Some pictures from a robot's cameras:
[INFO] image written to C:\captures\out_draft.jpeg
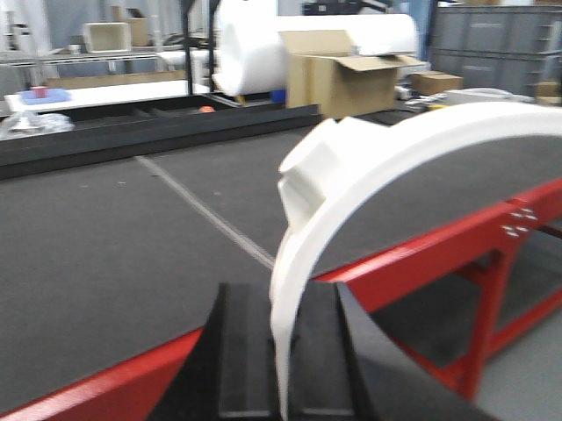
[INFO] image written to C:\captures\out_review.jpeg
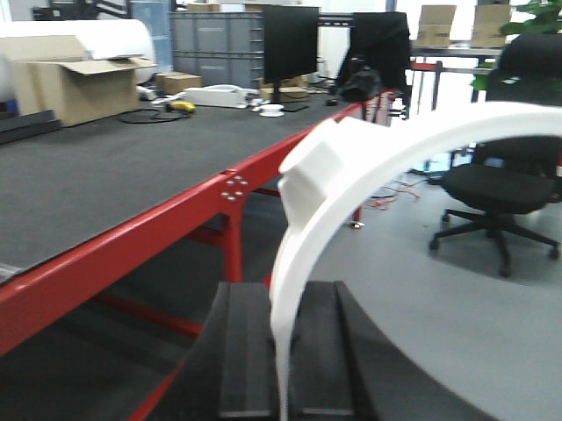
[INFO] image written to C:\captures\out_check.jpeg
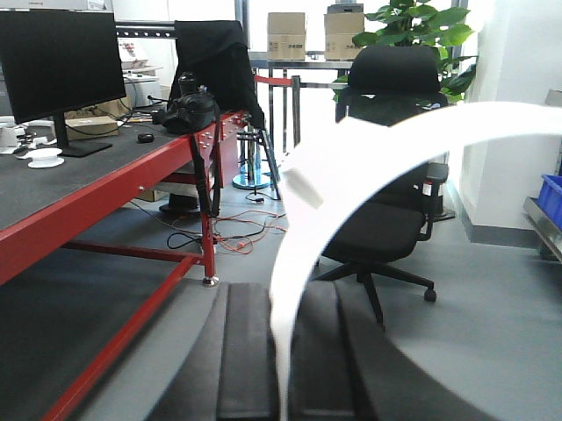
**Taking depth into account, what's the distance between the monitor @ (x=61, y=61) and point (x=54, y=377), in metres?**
1.10

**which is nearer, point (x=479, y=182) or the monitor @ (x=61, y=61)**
monitor @ (x=61, y=61)

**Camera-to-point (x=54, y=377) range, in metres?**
1.54

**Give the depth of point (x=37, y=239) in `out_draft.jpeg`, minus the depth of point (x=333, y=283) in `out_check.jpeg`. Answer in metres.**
0.80

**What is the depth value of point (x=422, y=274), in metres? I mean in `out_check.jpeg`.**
2.12

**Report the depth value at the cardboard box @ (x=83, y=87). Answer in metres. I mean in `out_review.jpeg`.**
1.70

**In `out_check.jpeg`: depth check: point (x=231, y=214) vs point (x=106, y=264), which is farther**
point (x=231, y=214)

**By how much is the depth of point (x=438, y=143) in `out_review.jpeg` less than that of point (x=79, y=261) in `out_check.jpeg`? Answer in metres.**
2.21

